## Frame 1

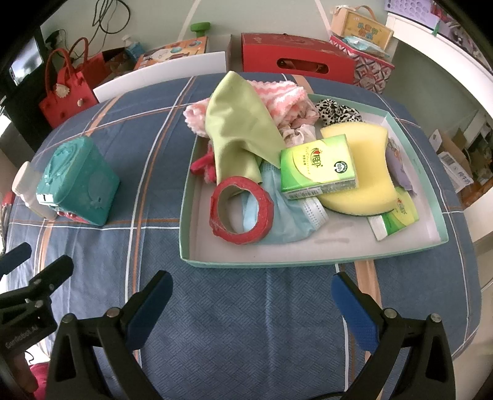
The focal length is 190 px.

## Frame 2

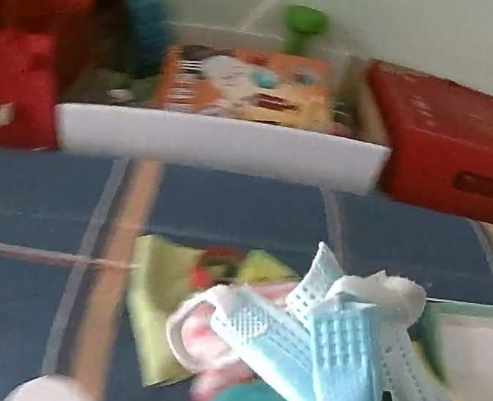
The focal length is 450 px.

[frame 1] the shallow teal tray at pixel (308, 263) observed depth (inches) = 5.7
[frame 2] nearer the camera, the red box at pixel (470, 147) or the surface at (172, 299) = surface at (172, 299)
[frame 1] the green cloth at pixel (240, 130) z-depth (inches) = 6.1
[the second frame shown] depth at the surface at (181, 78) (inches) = 23.7
